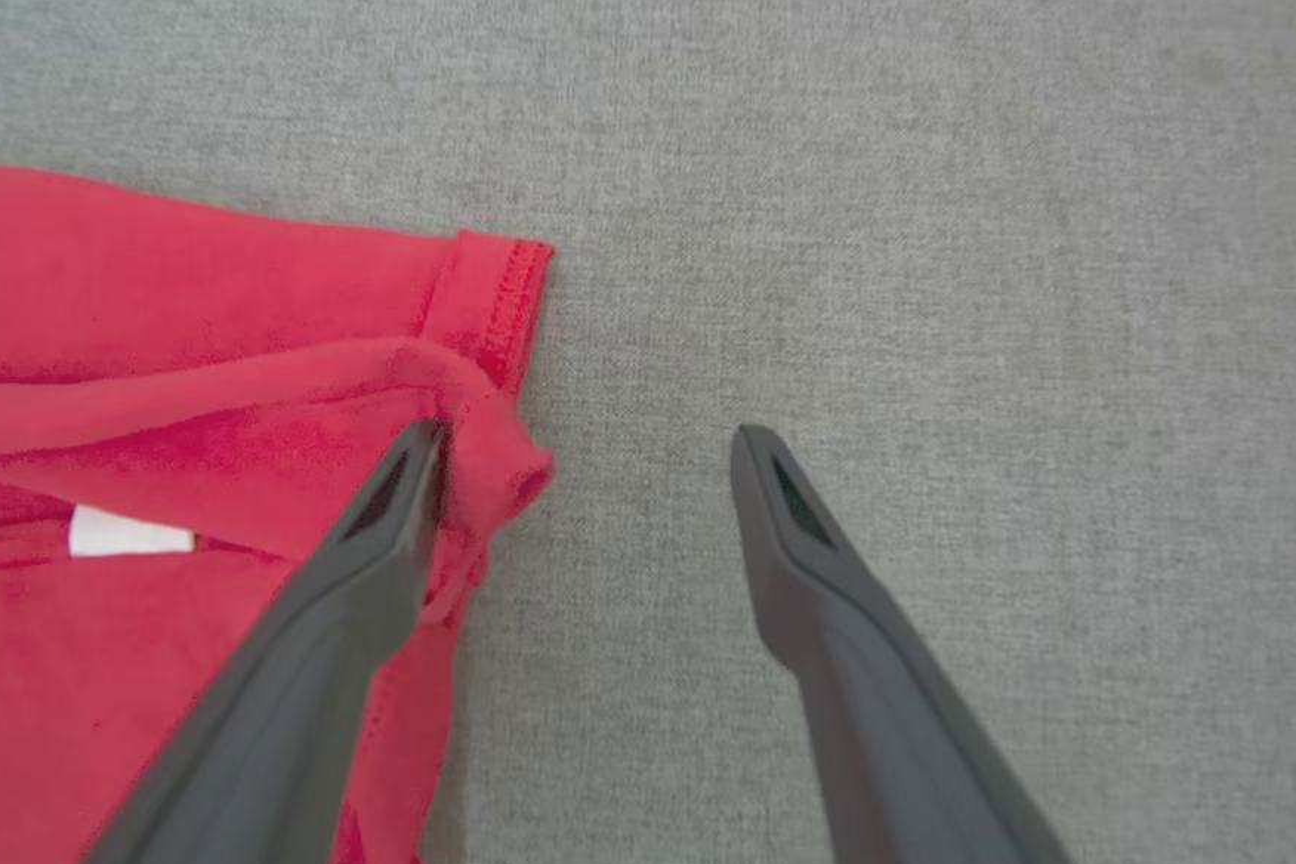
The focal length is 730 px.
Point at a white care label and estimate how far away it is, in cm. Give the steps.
Location: (102, 534)
Endpoints: (70, 531), (190, 531)
Apparent span = 190 - 70 = 120 px
True span ≈ 2.3 cm
Distance = focal length · true span / apparent span = 730 · 2.3 / 120 = 14.0 cm
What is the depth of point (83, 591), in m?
0.131
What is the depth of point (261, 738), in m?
0.061
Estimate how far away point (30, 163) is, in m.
0.159
